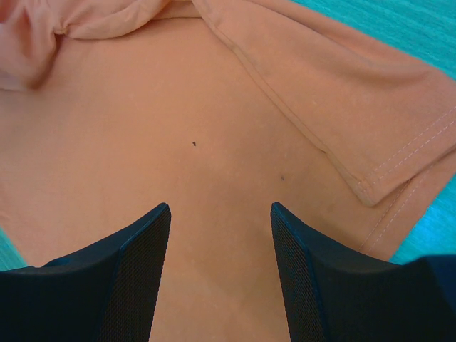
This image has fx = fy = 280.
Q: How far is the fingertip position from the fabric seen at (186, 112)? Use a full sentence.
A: The fabric seen at (186, 112) is located 121 mm from the end effector's fingertips.
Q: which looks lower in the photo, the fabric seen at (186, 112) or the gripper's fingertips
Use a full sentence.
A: In the photo, the gripper's fingertips appear lower than the fabric seen at (186, 112).
